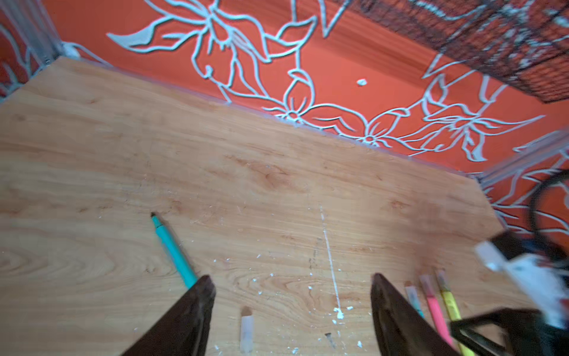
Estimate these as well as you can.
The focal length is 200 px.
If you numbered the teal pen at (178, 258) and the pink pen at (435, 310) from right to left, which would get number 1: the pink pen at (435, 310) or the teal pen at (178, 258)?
the pink pen
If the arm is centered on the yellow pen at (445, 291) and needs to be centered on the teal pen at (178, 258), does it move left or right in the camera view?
left
